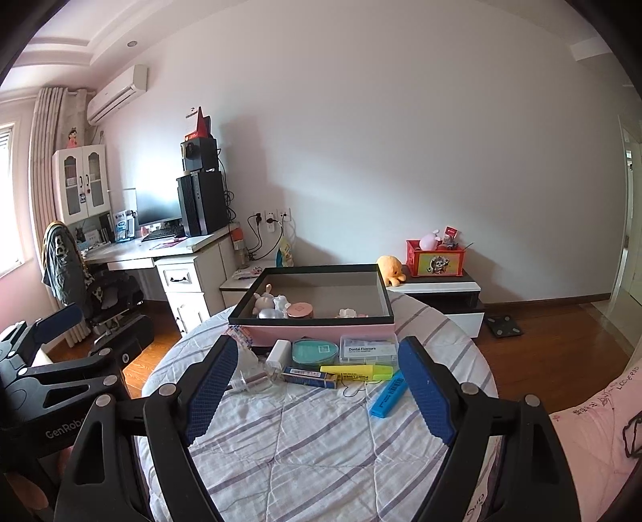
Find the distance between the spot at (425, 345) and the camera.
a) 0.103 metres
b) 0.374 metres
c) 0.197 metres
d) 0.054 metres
b) 0.374 metres

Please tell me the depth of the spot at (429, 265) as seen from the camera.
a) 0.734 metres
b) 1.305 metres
b) 1.305 metres

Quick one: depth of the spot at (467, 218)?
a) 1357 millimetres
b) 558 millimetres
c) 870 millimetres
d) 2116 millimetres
a) 1357 millimetres

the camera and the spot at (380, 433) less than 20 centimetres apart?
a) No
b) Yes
a) No

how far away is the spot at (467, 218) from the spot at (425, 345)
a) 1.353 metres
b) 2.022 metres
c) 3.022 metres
a) 1.353 metres

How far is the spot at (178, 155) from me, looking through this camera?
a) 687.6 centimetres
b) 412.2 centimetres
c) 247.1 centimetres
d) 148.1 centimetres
d) 148.1 centimetres

